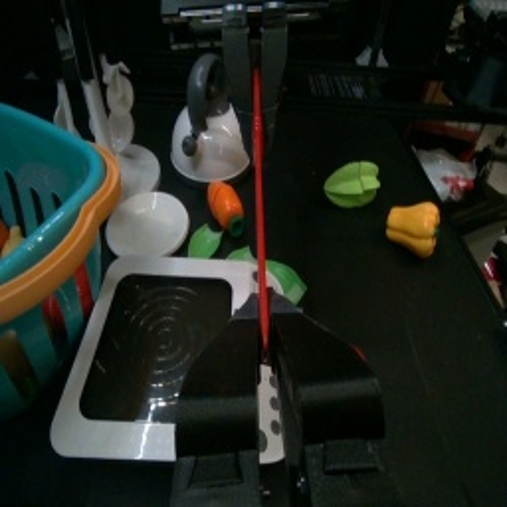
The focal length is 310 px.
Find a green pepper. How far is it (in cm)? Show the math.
Position in the image: (355, 183)
Opposite edges: (323, 188), (378, 181)
Apparent size = √((378 − 323)² + (188 − 181)²) = 55 px
Actual size ≈ 7.4 cm
Depth = focal length × actual size ÷ apparent size = 310 × 7.4 ÷ 55 = 41.7 cm
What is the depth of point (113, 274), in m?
0.283
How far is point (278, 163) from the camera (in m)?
0.485
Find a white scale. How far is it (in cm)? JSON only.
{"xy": [171, 357], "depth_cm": 24.4}
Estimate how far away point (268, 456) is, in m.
0.215
